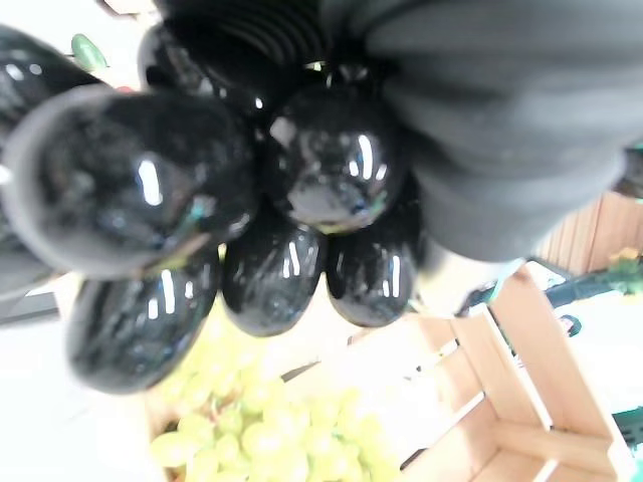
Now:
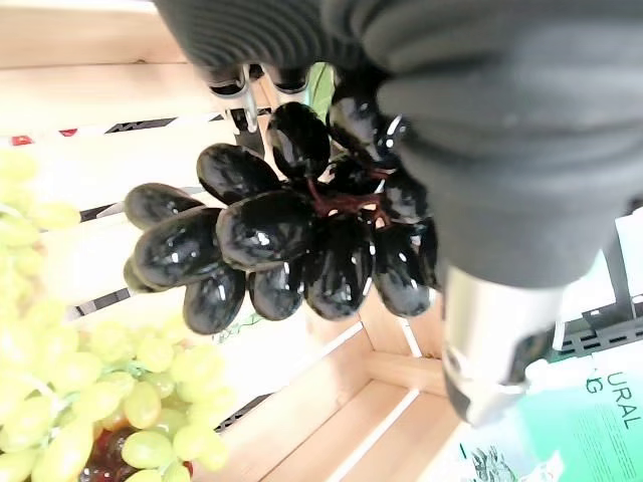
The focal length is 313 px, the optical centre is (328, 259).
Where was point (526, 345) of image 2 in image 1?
moved
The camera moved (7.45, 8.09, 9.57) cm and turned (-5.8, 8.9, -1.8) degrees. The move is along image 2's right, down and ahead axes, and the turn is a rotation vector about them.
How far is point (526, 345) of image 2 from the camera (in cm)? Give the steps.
Match in image 1: it moved, so can't triangulate
Depth ≈ 5.0 cm
